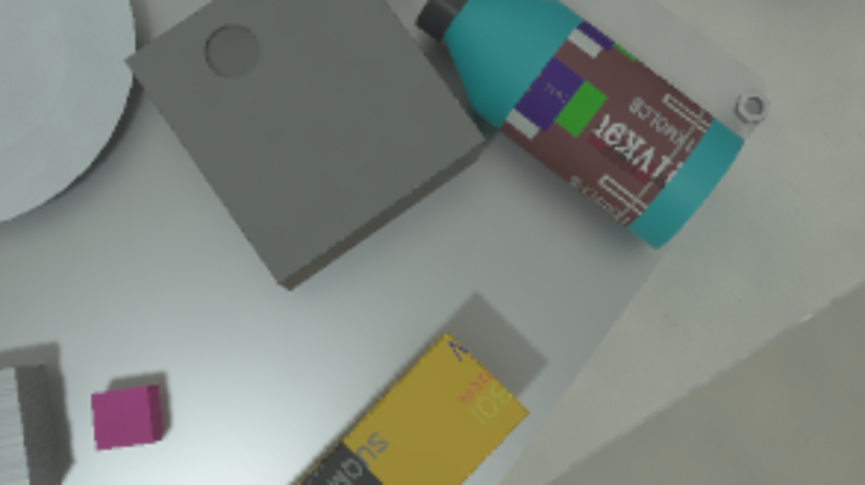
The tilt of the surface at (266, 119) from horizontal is 0°.
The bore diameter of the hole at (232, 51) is 22 millimeters.
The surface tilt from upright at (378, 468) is 90°.
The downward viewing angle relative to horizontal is 85°.
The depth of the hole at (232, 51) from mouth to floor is 5 millimeters.
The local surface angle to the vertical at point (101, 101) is 65°.
